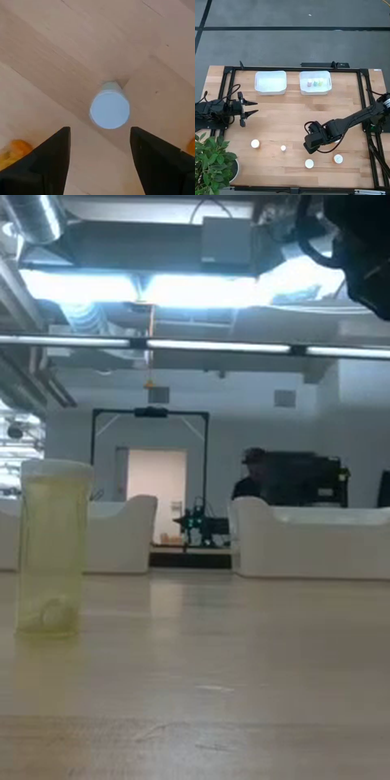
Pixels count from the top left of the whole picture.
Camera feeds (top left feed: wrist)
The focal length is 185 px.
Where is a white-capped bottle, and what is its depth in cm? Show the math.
Location: (109, 108)
Opposite edges: (90, 104), (129, 104)
Size in pixels = 129 - 90 = 39 px
Real size ≈ 2.5 cm
Depth = focal length * real size / size in pixels = 185 * 2.5 / 39 = 11.9 cm
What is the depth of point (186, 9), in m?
0.153
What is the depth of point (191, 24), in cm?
15.5
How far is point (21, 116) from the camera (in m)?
0.199
